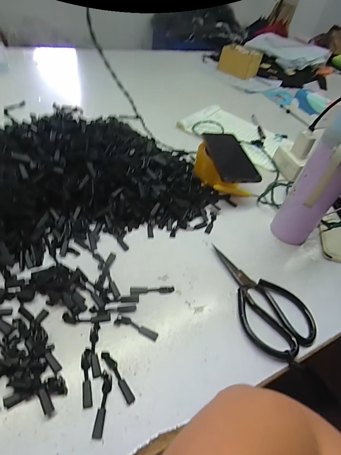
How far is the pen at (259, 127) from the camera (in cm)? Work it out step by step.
Edges: (252, 114), (264, 140)
Real size parallel to the image plane ≈ 7.8 cm
Apparent size = sqrt((264 - 252)^2 + (140 - 114)^2) = 29 px
Focal length ≈ 270 px
Distance from the camera = focal length * real size / apparent size = 270 * 7.8 / 29 = 72.6 cm
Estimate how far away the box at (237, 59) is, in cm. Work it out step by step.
Edges: (220, 54), (258, 68)
Real size parallel to the image plane ≈ 15.9 cm
Apparent size = sqrt((258 - 220)^2 + (68 - 54)^2) = 40 px
Distance from the camera = focal length * real size / apparent size = 270 * 15.9 / 40 = 107.3 cm
